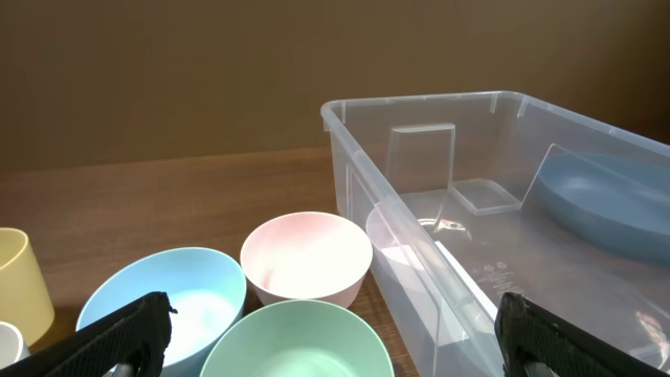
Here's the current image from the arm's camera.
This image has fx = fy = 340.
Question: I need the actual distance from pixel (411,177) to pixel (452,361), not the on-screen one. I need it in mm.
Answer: 300 mm

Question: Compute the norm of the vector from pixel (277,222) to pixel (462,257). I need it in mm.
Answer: 201 mm

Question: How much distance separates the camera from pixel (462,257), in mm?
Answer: 368 mm

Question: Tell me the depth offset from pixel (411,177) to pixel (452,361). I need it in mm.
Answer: -274 mm

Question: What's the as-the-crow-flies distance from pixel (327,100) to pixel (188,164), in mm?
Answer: 256 mm

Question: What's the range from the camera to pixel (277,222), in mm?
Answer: 347 mm

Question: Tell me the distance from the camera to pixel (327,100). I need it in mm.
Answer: 587 mm

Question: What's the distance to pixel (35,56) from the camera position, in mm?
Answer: 468 mm

